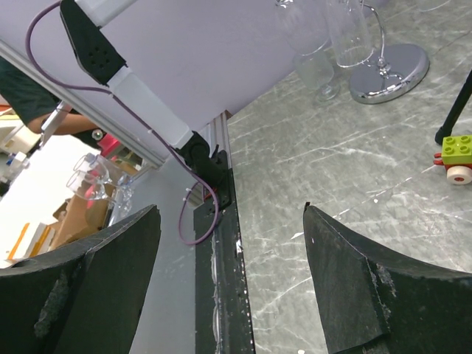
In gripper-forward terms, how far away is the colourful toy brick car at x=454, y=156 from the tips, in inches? Approximately 6.8 inches.
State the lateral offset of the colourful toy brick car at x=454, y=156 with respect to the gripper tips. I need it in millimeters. From here, 274 millimeters to the right.
